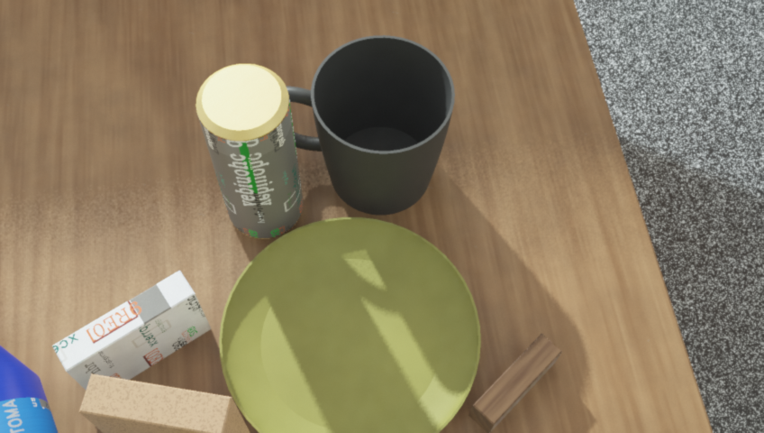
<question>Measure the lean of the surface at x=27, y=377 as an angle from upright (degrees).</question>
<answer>23°</answer>
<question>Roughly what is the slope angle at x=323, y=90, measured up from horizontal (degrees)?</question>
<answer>87°</answer>
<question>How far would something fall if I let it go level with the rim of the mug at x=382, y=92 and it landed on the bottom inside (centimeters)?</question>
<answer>9 cm</answer>
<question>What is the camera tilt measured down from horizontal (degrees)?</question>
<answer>63°</answer>
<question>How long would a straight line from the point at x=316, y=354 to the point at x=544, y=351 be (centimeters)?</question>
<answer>15 cm</answer>
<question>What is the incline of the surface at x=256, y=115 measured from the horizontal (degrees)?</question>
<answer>0°</answer>
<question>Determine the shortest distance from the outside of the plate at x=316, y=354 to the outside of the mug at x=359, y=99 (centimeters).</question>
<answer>1 cm</answer>
